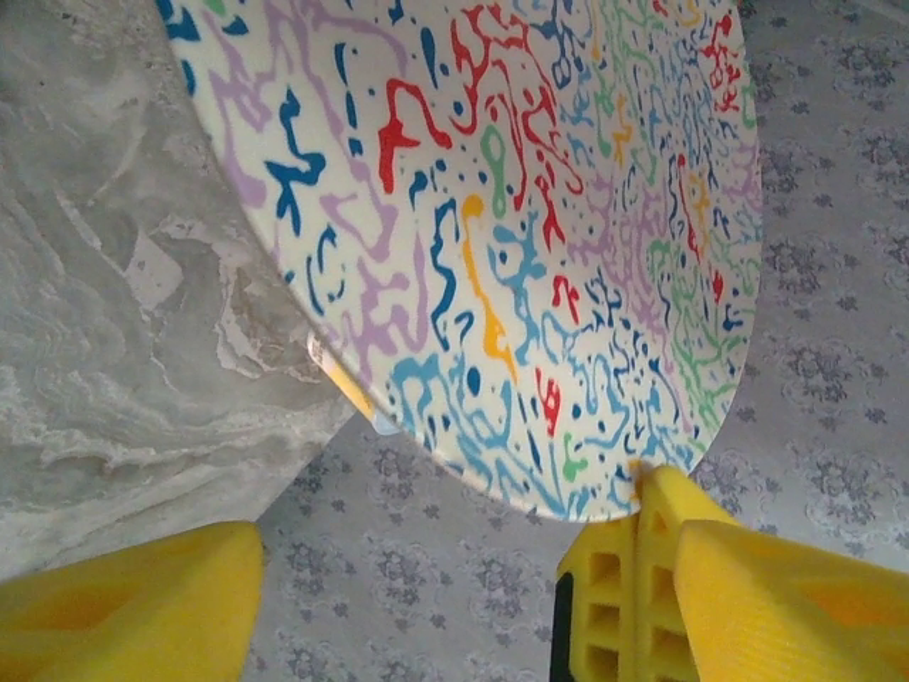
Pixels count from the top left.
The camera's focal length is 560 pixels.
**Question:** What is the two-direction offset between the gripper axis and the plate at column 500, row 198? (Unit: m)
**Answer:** Move the gripper 0.007 m right and 0.047 m up.

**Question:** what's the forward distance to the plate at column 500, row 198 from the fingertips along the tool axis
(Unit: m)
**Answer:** Still 0.055 m.

